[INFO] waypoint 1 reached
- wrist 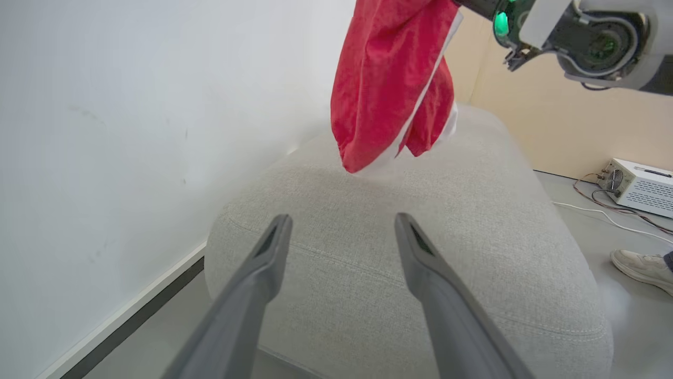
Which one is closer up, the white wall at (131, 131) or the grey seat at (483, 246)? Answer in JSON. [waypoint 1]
{"result": "grey seat"}
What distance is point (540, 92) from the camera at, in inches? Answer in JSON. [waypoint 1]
{"result_in": 47.0}
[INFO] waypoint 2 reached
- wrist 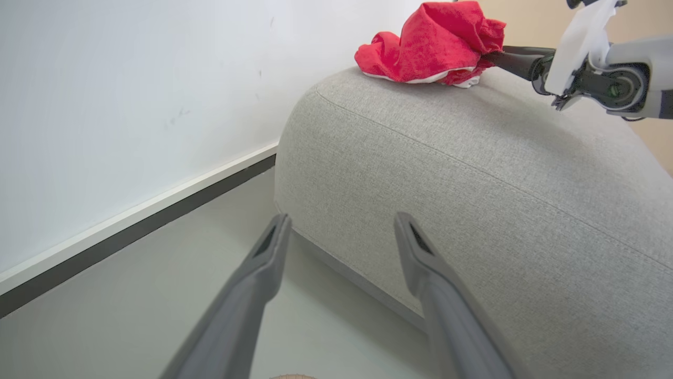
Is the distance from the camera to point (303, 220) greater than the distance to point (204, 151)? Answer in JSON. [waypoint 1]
{"result": false}
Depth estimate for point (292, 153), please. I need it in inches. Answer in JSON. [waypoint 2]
{"result_in": 14.3}
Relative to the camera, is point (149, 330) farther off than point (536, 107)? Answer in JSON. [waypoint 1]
{"result": false}
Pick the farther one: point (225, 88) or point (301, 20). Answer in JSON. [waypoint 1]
{"result": "point (301, 20)"}
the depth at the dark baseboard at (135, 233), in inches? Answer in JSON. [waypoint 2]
{"result_in": 18.5}
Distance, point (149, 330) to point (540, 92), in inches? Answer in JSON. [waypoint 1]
{"result_in": 67.8}
